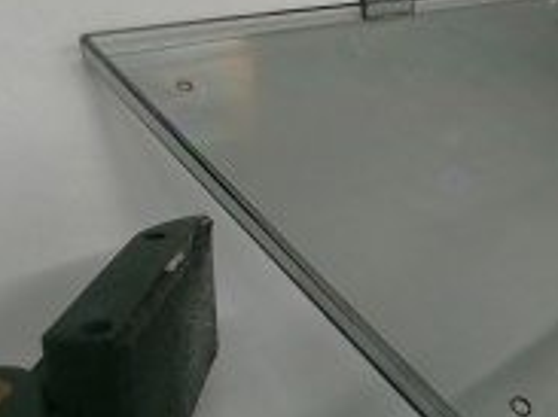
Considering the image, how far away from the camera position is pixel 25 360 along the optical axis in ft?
0.352

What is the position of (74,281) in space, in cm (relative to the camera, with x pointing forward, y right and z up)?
(11.7, -3.4, -1.3)

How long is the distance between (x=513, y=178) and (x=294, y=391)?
9.3 cm

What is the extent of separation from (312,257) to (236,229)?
0.017m

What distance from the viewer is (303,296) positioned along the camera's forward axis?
0.431 feet

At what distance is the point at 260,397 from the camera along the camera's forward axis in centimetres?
11.7

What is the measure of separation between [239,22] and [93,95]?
4.7 centimetres

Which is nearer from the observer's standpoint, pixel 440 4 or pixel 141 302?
pixel 141 302

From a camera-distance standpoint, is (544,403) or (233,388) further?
(544,403)

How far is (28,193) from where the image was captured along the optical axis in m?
0.123

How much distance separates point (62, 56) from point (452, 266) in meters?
0.096

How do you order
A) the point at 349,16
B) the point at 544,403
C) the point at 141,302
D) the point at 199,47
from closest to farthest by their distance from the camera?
1. the point at 141,302
2. the point at 544,403
3. the point at 199,47
4. the point at 349,16

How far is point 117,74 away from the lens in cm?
14.3

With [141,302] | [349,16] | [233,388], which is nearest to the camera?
[141,302]

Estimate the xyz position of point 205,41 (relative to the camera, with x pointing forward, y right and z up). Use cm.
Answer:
(16.1, -1.7, 4.0)

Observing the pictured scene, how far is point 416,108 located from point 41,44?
9.2 centimetres

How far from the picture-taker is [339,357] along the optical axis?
0.127 m

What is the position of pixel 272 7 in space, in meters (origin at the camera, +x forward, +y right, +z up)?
(0.176, -0.001, 0.053)

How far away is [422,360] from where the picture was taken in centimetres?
13.3

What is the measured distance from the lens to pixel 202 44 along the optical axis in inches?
6.28

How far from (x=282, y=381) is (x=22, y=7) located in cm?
9.5

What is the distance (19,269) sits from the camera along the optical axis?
4.52 inches
